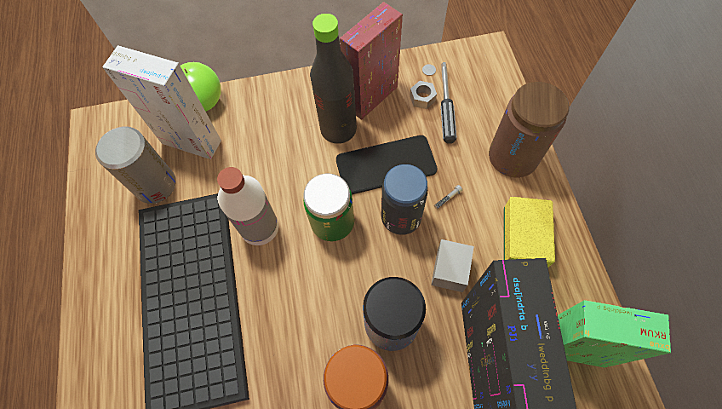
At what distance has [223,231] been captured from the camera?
710mm

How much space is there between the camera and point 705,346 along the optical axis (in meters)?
0.883

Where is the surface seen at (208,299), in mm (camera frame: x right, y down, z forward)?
(-211, 131, 667)

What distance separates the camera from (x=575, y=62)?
173.7cm

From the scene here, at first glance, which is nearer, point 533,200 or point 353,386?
point 353,386

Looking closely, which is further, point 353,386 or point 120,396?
point 120,396

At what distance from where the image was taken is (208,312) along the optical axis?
0.663 metres

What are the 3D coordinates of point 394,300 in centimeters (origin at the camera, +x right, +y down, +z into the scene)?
(3.9, 11.2, 56.6)

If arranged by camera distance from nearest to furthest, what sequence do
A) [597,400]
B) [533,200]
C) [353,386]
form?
[353,386] < [597,400] < [533,200]

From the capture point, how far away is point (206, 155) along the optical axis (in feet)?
2.514

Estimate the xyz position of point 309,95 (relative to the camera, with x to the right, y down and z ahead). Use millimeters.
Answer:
(-88, -185, 821)

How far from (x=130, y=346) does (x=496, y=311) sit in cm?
49.2

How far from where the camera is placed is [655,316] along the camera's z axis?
1.656ft

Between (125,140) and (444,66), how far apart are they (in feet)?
1.678

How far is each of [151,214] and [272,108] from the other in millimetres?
258

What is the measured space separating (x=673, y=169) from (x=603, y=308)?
51.0cm

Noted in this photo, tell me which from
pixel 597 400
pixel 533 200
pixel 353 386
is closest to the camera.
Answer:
pixel 353 386

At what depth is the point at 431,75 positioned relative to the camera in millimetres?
831

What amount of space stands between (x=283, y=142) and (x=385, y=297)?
1.114 ft

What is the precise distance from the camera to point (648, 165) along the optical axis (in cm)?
94.0

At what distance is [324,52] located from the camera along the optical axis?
609mm

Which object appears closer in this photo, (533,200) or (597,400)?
(597,400)

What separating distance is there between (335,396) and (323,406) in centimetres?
14.9
